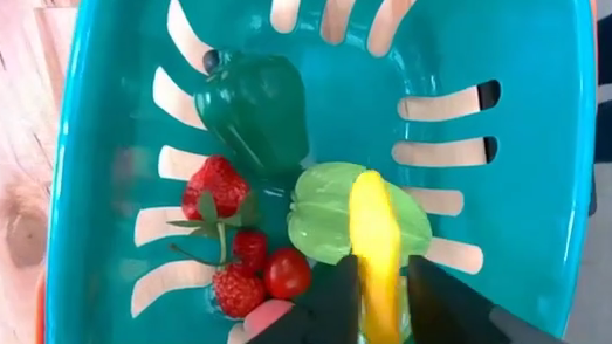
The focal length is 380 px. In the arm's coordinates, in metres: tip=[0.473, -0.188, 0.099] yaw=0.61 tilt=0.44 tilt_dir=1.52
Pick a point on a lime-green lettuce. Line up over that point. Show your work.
Lime-green lettuce: pixel (323, 217)
Spot straight below the gripper: (334, 249)
Error right in the image ≈ -0.005 m
Error up in the image ≈ 0.016 m
Image right, in the arm's axes = (cos(yaw), sin(yaw)) = (cos(0.61), sin(0.61)) = (0.820, 0.573)
Image up, in the arm's axes = (-sin(yaw), cos(yaw)) = (-0.573, 0.820)
Move = error right * image right + error up * image up = -0.005 * (0.820, 0.573) + 0.016 * (-0.573, 0.820) = (-0.013, 0.010) m
New position = tip + move = (0.473, -0.188) + (-0.013, 0.010) = (0.460, -0.178) m
Length of the move = sqrt((-0.013)^2 + 0.010^2) = 0.016 m
Lined up before moving (within 0.02 m)? 0.016 < 0.02, so yes
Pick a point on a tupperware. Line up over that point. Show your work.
Tupperware: pixel (540, 171)
Spot straight below the gripper: (334, 249)
Error right in the image ≈ 0.073 m
Error up in the image ≈ 0.034 m
Image right, in the arm's axes = (cos(yaw), sin(yaw)) = (cos(0.61), sin(0.61)) = (0.820, 0.573)
Image up, in the arm's axes = (-sin(yaw), cos(yaw)) = (-0.573, 0.820)
Move = error right * image right + error up * image up = 0.073 * (0.820, 0.573) + 0.034 * (-0.573, 0.820) = (0.040, 0.070) m
New position = tip + move = (0.473, -0.188) + (0.040, 0.070) = (0.513, -0.118) m
Length of the move = sqrt(0.040^2 + 0.070^2) = 0.081 m
Lined up before moving (within 0.02 m)? 0.081 >= 0.02, so no
